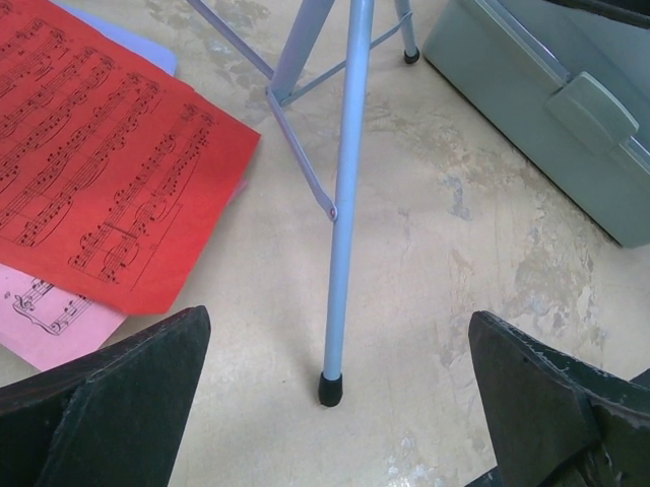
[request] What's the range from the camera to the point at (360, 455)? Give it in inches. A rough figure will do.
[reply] 14 inches
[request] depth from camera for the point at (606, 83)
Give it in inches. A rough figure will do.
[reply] 18 inches
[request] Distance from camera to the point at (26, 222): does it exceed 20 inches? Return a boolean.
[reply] False
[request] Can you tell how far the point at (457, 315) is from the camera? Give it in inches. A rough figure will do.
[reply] 17 inches
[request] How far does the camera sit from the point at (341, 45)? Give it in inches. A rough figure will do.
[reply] 20 inches
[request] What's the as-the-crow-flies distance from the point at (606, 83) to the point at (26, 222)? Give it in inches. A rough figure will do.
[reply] 21 inches
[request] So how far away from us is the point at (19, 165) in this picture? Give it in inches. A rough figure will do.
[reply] 12 inches
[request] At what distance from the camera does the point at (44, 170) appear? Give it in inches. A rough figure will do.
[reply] 12 inches
